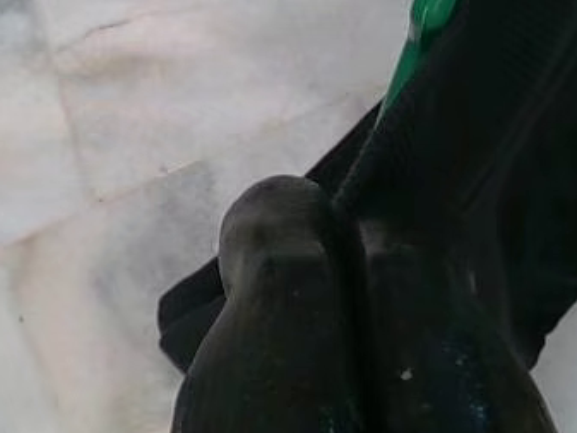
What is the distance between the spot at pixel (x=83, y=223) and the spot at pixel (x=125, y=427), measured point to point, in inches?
About 8.8 inches

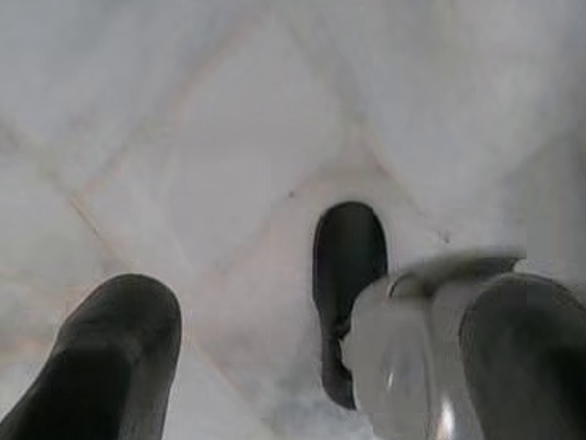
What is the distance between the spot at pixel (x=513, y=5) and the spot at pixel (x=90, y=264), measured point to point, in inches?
About 18.7 inches

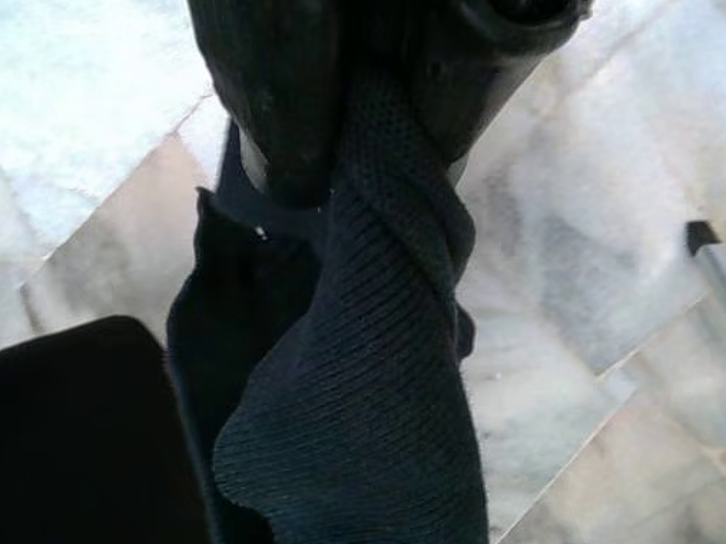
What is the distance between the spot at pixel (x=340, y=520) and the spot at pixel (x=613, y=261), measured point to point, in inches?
About 25.4 inches

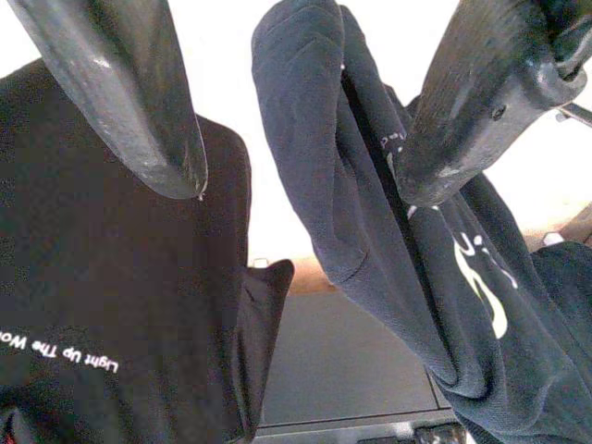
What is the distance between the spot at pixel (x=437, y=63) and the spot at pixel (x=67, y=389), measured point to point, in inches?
About 13.1 inches

